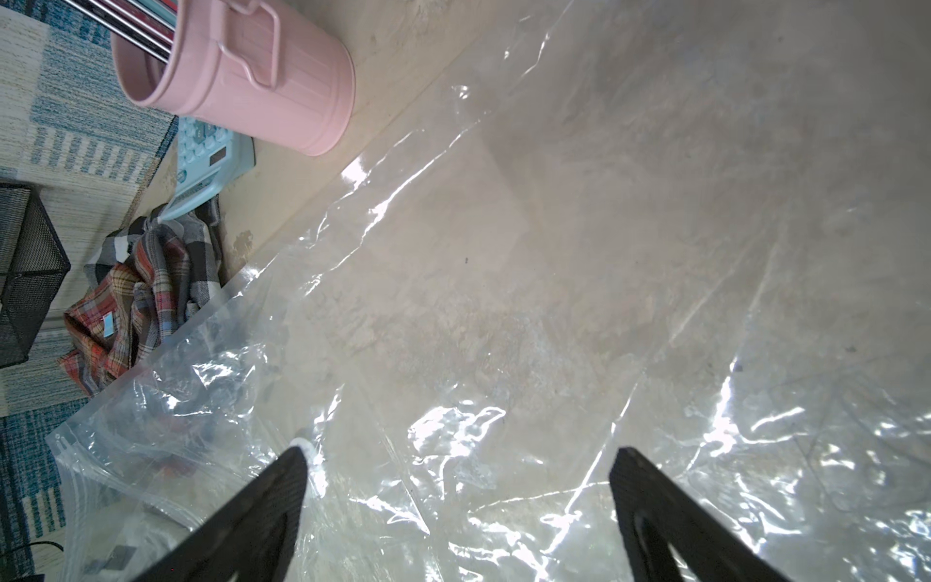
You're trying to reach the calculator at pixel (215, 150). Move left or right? Left.
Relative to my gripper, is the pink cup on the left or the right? Left.
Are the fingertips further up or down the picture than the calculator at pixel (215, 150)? Down.
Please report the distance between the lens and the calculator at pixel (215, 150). Approx. 32.8 centimeters.
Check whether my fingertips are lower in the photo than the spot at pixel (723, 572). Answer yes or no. No.
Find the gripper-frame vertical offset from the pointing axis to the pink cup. 10.8 centimeters up.
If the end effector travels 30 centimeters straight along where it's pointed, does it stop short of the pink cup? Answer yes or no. No.
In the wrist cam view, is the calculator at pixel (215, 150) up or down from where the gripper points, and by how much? 5.7 centimeters up.
